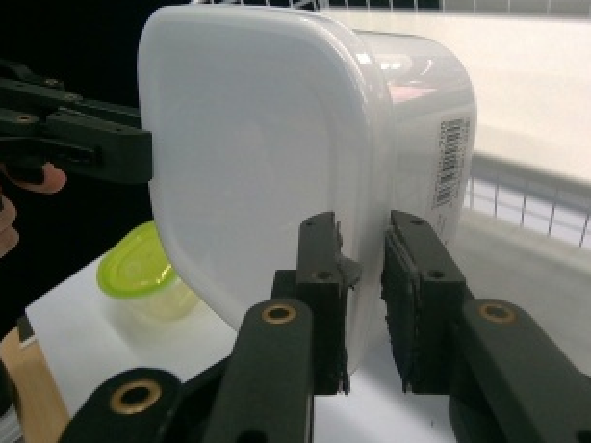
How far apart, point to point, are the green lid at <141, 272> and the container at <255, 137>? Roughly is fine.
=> Going straight from the green lid at <141, 272> to the container at <255, 137> covers 12 inches.
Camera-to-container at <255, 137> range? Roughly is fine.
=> The distance from the camera to the container at <255, 137> is 6 inches.
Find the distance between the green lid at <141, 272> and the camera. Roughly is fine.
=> The estimated depth of the green lid at <141, 272> from the camera is 16 inches.
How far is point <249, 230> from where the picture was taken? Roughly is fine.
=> The depth of point <249, 230> is 7 inches.
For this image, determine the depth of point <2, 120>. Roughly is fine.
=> The distance between the camera and point <2, 120> comes out to 7 inches.
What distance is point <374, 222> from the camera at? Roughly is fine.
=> Point <374, 222> is at a depth of 4 inches.
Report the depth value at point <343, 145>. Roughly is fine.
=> The distance between the lens and point <343, 145> is 4 inches.
